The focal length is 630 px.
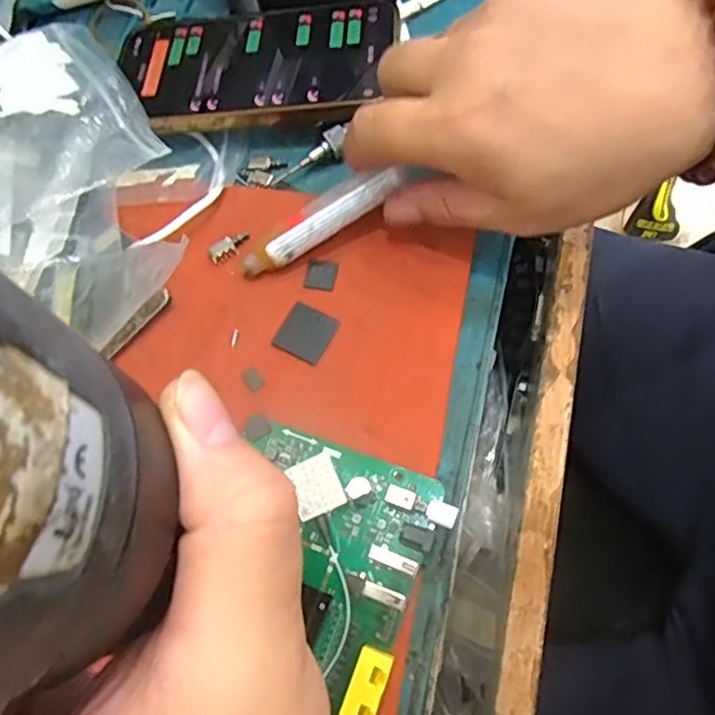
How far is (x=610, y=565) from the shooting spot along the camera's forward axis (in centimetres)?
54.3

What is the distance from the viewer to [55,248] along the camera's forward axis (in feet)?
1.03

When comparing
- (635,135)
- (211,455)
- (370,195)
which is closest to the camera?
(211,455)

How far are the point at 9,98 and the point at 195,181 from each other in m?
0.10

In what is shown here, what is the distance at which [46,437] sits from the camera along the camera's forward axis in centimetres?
8.2

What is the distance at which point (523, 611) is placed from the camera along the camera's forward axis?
282mm

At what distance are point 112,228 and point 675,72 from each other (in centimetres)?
26.2

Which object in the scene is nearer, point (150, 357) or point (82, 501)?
point (82, 501)

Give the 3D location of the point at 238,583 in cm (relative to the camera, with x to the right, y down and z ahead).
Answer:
(-2.2, 4.2, 11.8)

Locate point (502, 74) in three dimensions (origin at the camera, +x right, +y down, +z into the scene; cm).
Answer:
(5.3, -10.3, 22.9)

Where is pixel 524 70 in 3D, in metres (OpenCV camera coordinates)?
(0.060, -0.103, 0.227)

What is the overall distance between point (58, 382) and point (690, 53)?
22.9 cm

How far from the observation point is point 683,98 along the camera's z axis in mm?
217

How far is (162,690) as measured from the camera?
4.52 inches

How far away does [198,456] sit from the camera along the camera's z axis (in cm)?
12.3

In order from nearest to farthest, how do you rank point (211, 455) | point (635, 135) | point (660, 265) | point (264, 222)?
1. point (211, 455)
2. point (635, 135)
3. point (264, 222)
4. point (660, 265)

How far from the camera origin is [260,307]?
0.31 m

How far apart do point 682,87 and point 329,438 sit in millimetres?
191

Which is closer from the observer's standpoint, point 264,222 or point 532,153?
point 532,153

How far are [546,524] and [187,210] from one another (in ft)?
0.78

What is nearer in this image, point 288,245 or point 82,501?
point 82,501

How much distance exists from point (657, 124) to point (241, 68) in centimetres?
23.0

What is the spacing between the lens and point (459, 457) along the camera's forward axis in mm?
280
